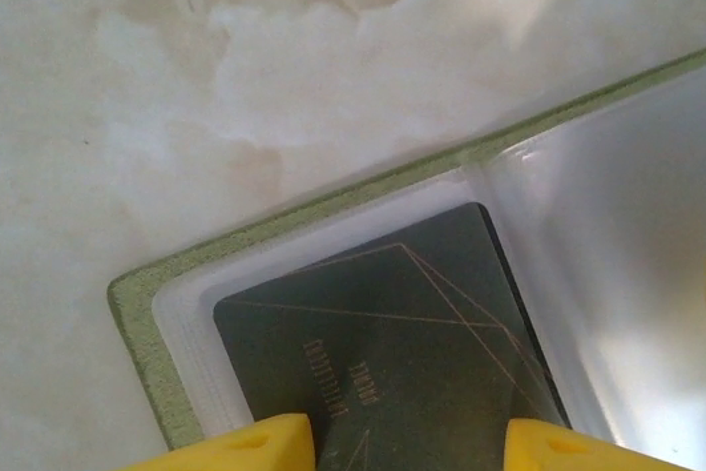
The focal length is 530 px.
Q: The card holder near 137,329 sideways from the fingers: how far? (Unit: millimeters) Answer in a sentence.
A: The left-right offset of the card holder near 137,329 with respect to the end effector is 53 millimeters to the left.
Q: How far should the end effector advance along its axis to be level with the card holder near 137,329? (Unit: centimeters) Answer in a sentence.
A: The along-axis distance from the fingertips to the card holder near 137,329 works out to 1.5 centimeters.
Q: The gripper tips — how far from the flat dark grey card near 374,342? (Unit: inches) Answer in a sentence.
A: The Euclidean distance from the gripper fingertips to the flat dark grey card near 374,342 is 0.8 inches.
